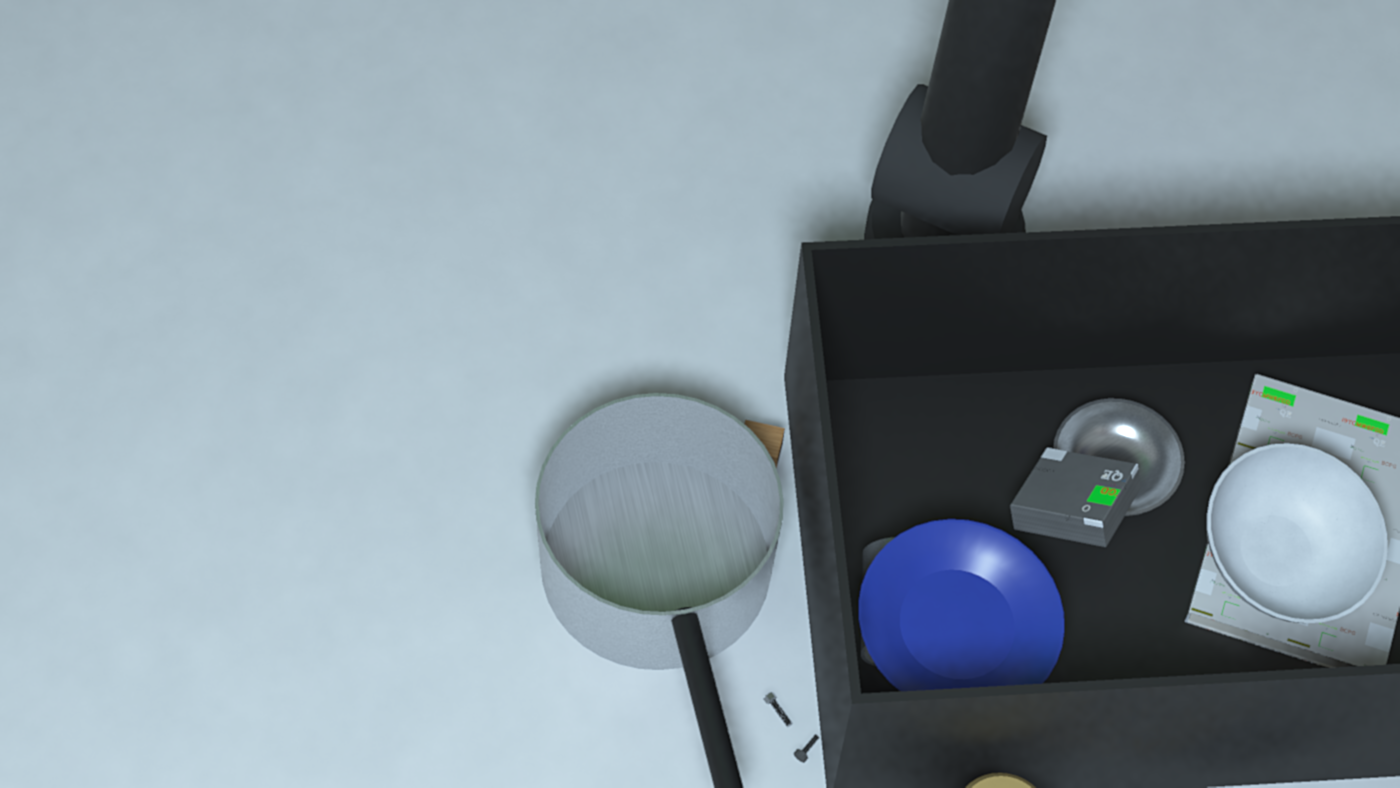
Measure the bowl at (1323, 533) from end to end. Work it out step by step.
True size: about 14.7 cm
Endpoints: (1207, 533), (1386, 533)
Apparent size = 1386 - 1207 = 179 px
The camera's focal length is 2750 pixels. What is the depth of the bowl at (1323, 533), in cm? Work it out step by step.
Depth = focal length * true size / apparent size = 2750 * 14.7 / 179 = 225.8 cm
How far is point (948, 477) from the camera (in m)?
2.35
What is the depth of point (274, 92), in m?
2.53
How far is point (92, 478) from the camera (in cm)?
232.7
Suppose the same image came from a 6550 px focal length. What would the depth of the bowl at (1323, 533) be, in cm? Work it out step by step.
Depth = focal length * true size / apparent size = 6550 * 14.7 / 179 = 537.9 cm
